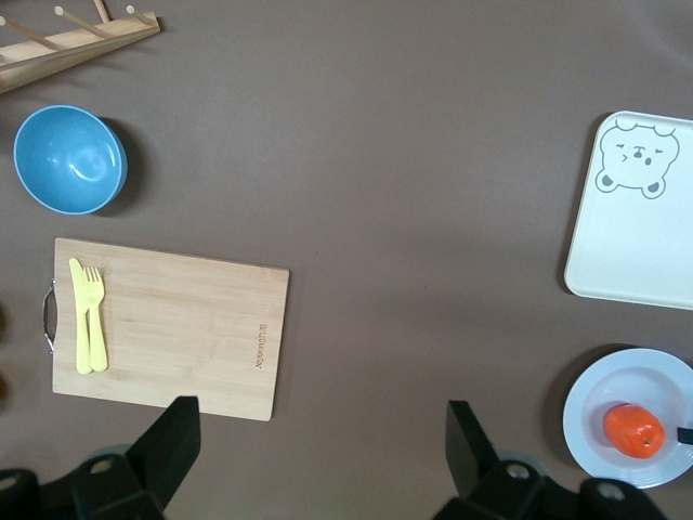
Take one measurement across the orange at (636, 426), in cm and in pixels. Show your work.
Physical span ≈ 7.2 cm
Edge pixels: (616, 447), (650, 414)
Span in pixels = √((650 − 616)² + (447 − 414)²) = 47 px
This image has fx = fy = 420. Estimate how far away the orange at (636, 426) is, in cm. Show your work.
Depth = focal length × physical span / span in pixels = 420 × 7.2 / 47 = 64.3 cm
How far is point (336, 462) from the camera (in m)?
0.67
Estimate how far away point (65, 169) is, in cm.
55.9
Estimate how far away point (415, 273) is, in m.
0.62
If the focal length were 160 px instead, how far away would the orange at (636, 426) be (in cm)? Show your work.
Depth = focal length × physical span / span in pixels = 160 × 7.2 / 47 = 24.5 cm
